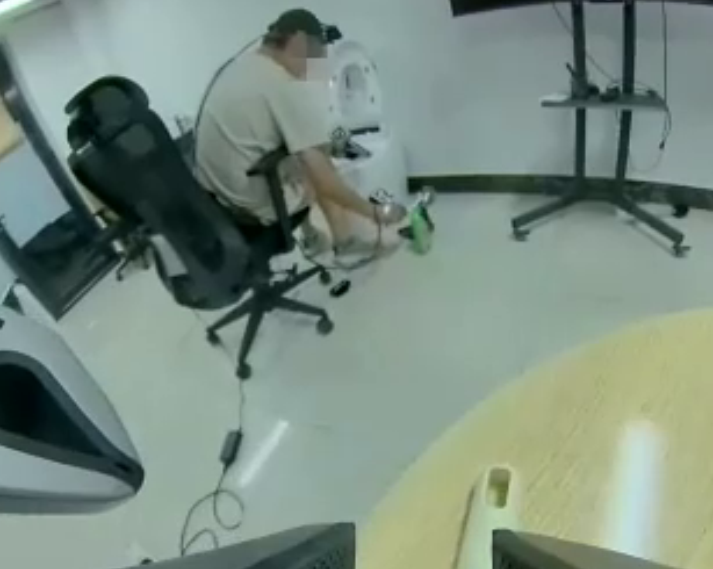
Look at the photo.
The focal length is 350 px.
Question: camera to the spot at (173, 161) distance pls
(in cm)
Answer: 170.1cm

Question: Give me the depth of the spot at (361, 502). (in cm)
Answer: 120.6cm

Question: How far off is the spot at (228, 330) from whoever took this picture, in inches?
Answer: 94.9in

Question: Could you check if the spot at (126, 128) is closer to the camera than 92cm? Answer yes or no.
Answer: No

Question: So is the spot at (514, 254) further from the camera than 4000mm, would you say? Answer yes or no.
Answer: No

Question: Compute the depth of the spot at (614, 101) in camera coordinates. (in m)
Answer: 1.621m

